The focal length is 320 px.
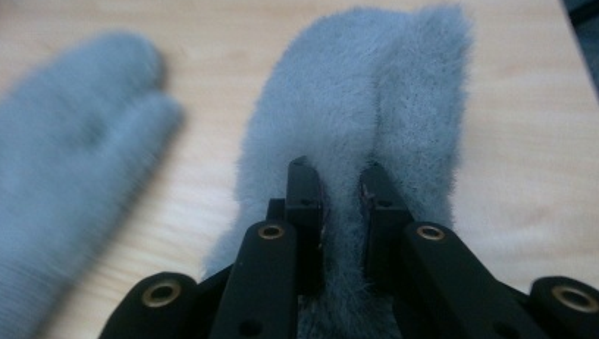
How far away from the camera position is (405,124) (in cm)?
10.5

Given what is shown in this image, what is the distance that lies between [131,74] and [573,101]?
0.947ft

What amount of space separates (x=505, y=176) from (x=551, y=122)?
0.174 feet

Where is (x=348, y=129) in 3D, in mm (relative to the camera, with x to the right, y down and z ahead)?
(16, -13, 101)

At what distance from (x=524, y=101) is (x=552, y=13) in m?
0.103

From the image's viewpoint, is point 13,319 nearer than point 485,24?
Yes

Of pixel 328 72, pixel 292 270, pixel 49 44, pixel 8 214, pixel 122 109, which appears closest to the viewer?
pixel 292 270

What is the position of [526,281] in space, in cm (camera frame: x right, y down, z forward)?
(10.5, 5.2, 14.7)

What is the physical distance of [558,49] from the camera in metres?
0.224

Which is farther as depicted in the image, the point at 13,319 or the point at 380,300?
the point at 13,319

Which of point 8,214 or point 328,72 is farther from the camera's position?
point 8,214

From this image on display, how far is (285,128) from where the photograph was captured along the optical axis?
12.2cm

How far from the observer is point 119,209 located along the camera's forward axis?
0.184m

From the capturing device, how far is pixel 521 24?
0.243m

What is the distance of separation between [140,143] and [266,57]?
0.378ft

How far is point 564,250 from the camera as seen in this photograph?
0.499 ft

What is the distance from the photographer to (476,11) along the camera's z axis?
25.7cm

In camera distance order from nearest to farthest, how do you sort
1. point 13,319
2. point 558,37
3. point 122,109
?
1. point 13,319
2. point 122,109
3. point 558,37

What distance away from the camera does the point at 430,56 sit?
0.411 feet

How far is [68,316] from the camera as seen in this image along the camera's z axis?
0.517 feet

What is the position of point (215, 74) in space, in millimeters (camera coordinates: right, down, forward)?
(-65, -74, 245)

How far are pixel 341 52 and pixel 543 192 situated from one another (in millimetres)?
133

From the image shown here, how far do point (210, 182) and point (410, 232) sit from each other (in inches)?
5.71
